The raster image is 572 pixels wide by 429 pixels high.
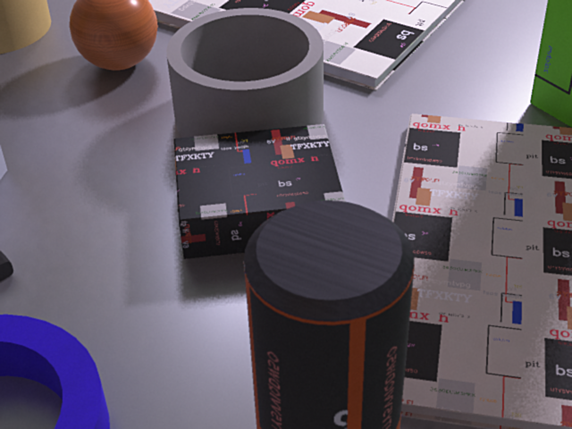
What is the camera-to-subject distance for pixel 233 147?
1.653ft

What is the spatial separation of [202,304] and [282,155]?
0.316 feet

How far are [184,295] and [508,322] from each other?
0.157 metres

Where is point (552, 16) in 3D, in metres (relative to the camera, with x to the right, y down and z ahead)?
(0.153, -0.114, 0.531)

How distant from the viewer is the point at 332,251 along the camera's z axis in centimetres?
28.4

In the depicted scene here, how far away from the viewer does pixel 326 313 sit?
0.880 feet

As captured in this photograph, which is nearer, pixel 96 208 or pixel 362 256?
pixel 362 256

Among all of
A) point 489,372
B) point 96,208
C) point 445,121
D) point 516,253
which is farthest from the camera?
point 445,121

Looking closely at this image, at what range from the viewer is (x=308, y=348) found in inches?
10.93

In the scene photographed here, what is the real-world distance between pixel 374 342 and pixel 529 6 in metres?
0.457

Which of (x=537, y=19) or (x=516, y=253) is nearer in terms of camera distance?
(x=516, y=253)

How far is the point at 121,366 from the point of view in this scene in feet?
1.393

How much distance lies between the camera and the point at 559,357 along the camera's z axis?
0.410 metres

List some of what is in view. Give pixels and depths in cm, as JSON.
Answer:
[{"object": "ball", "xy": [113, 31], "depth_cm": 57.9}]

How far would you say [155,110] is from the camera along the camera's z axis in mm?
581

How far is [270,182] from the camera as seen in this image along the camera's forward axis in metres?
0.480

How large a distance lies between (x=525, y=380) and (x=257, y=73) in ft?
0.936

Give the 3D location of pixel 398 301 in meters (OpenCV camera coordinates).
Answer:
(0.034, 0.026, 0.276)
